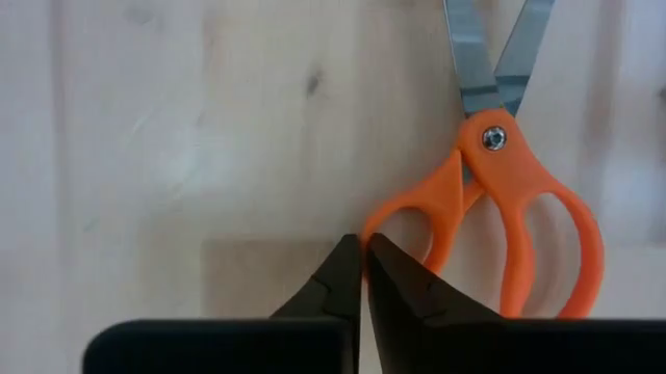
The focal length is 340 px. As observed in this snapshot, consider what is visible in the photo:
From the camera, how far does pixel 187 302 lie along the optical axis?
10.8cm

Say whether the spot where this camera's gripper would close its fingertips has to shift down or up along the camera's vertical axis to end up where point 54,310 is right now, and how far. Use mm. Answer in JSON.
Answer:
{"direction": "down", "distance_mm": 19}

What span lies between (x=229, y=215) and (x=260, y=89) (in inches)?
1.55

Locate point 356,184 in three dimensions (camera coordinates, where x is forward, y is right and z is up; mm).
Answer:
(105, 7, 2)

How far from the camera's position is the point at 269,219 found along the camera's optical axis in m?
0.105

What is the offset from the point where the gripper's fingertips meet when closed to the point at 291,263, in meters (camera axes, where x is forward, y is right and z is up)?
(-0.002, -0.024, -0.004)

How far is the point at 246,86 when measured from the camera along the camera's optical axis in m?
0.099

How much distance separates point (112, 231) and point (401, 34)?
106mm

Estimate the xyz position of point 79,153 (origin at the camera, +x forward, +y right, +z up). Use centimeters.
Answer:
(10.0, -7.6, 1.1)

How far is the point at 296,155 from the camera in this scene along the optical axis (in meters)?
0.102

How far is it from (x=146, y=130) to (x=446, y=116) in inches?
3.55

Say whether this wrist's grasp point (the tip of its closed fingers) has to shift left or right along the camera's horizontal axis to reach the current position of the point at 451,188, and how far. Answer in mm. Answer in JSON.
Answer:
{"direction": "right", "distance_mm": 24}

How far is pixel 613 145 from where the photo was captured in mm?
106

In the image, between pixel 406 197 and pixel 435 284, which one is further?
pixel 406 197

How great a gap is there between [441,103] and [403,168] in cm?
2.3

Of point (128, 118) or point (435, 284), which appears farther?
point (128, 118)

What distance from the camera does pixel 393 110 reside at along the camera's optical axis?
3.99 inches

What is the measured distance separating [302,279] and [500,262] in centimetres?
6.5

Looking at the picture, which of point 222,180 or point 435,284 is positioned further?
point 222,180

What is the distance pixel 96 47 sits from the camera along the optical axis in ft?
0.312

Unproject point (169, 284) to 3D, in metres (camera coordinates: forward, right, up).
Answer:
(0.107, -0.053, -0.030)

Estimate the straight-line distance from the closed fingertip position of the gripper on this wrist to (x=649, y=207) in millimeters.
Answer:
94

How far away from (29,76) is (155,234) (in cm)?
5.7

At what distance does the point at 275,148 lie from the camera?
10.2 centimetres

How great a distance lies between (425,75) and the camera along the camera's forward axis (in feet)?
0.328
